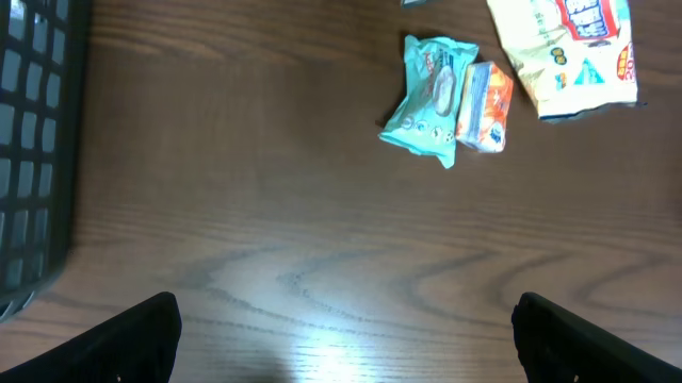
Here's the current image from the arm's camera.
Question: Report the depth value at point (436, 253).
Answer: Maybe 350 millimetres.

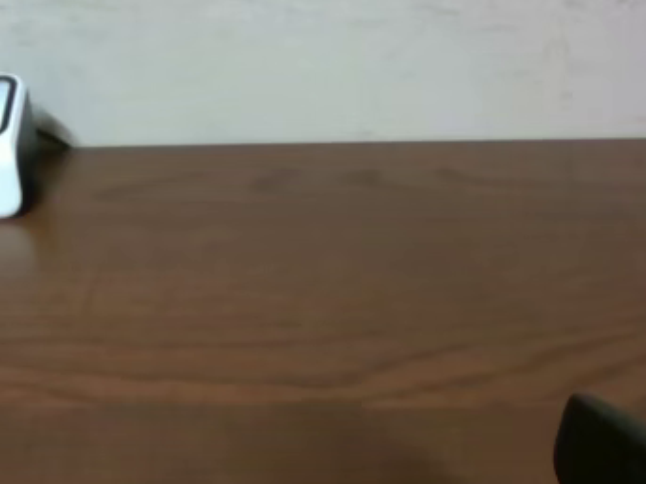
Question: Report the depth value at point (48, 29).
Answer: Maybe 532 millimetres.

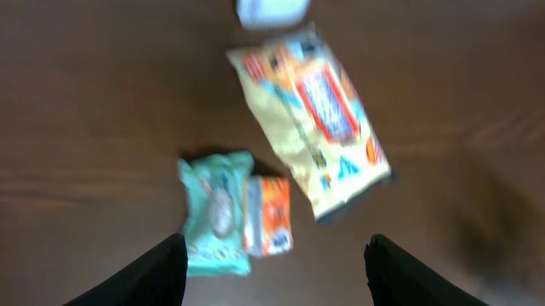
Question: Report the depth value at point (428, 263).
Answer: Maybe 357 millimetres.

